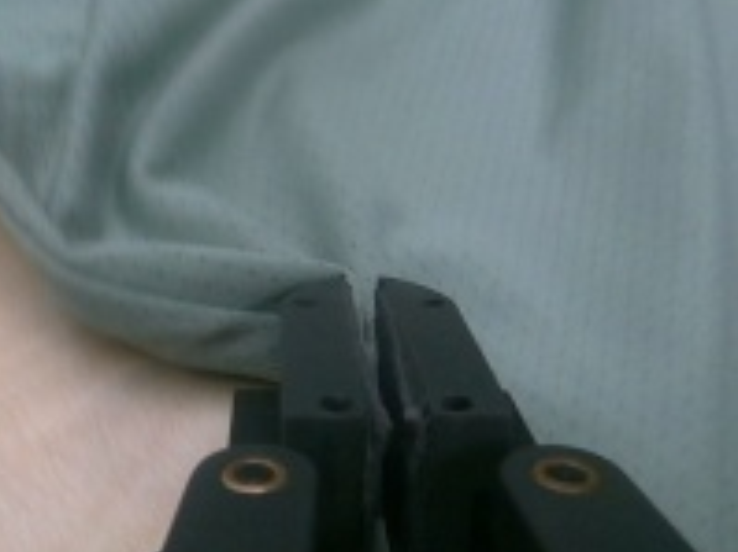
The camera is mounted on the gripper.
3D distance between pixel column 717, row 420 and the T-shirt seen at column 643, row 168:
4.3 cm
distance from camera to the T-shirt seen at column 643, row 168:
13.1 cm
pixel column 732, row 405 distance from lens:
10.8 cm
